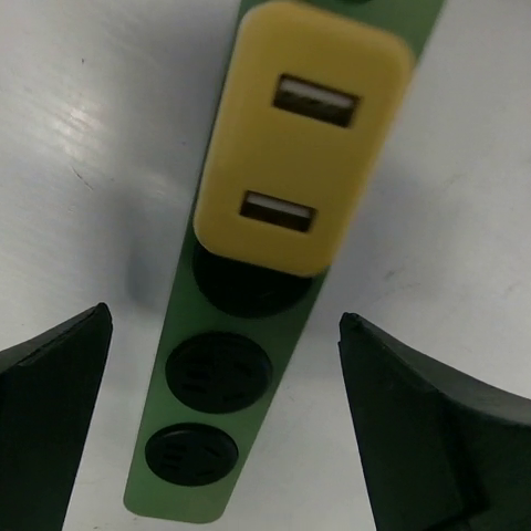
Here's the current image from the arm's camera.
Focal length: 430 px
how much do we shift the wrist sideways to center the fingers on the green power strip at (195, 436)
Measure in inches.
Estimate: 0.4 inches left.
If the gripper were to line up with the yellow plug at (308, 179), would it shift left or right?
Right, I think.
